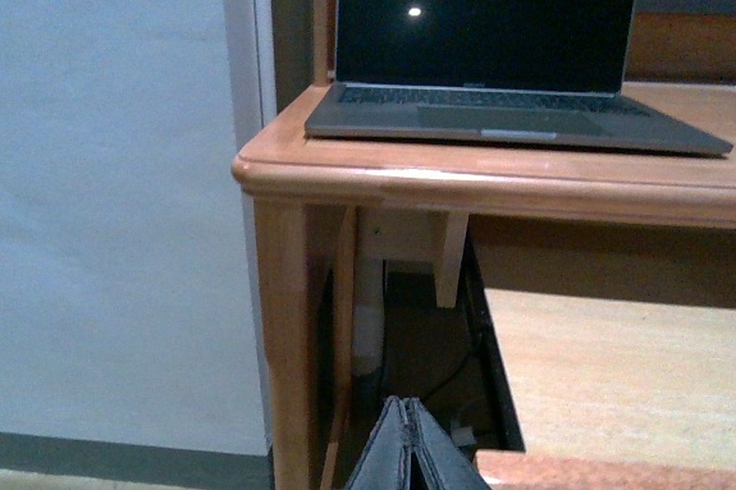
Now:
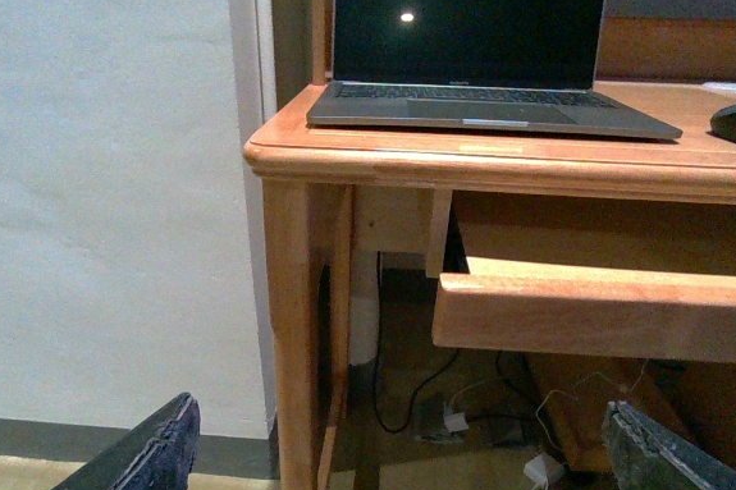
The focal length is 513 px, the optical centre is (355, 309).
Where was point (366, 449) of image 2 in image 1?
hidden
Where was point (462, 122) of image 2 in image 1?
[481, 133]
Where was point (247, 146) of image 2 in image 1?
[235, 162]
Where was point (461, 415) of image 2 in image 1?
[469, 429]
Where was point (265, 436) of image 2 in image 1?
[264, 453]
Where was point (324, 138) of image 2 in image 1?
[324, 153]
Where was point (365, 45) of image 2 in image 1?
[372, 43]
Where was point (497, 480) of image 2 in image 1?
out of view
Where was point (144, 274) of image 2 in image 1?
[136, 285]
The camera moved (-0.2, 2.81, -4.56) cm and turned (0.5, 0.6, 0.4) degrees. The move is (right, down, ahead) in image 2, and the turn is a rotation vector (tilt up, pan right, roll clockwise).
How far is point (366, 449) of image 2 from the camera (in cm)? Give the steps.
In image 1: hidden, so can't triangulate
Depth ≈ 106.3 cm
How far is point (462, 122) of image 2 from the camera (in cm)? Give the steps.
In image 1: (481, 133)
Lens distortion: small
Corrected for the turn = (481, 133) rotated by (-0.5, -0.6, -0.4) degrees = (474, 138)
Shift in y = 138 - 122 = 16 px
Pixels from centre = 138 - 309 = -171 px
Depth = (focal length × move down - pixels from centre × move ahead) / shift = (513 × 2.81 - (-171) × (-4.56)) / 16 = (1441.53 - 779.76) / 16 = 661.77 / 16 = 41.4 cm
